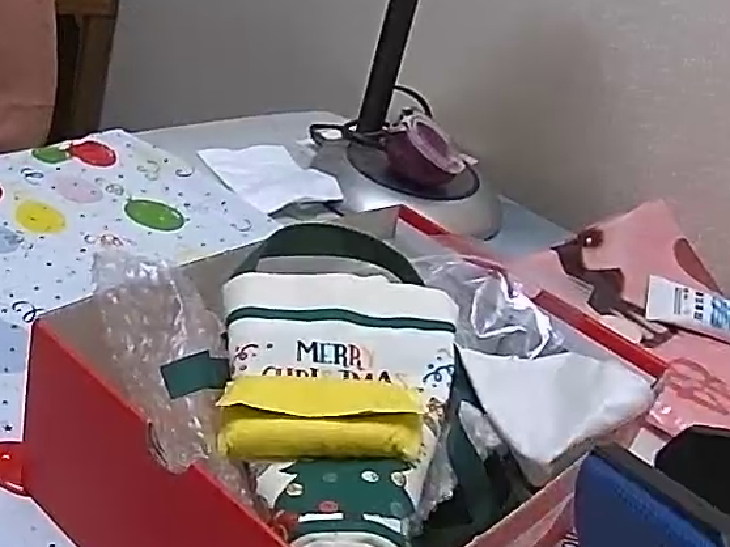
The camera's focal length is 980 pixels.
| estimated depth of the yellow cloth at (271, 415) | 41 centimeters |
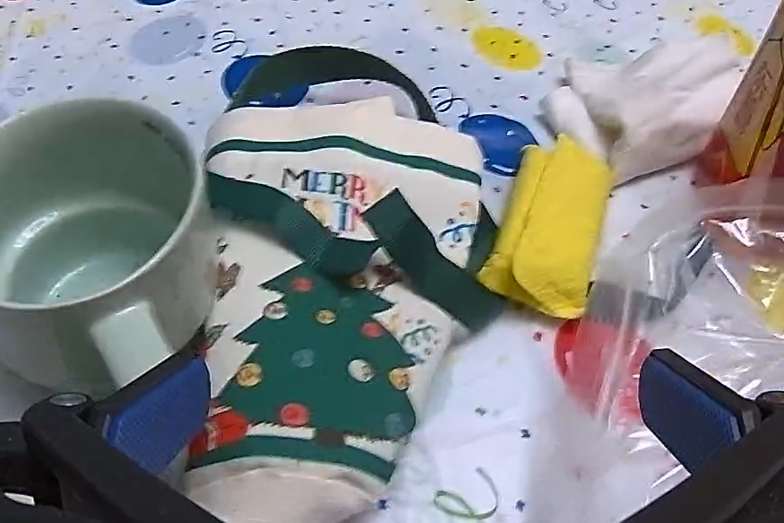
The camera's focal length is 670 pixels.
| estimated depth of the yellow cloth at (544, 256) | 24 centimeters |
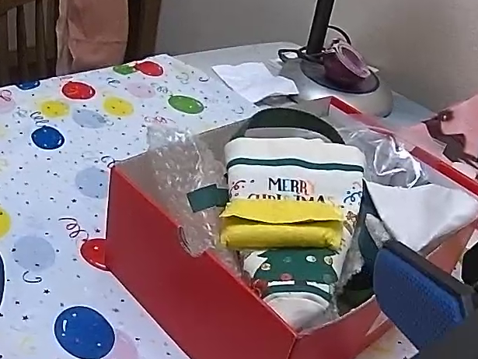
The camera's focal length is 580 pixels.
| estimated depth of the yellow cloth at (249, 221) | 40 centimeters |
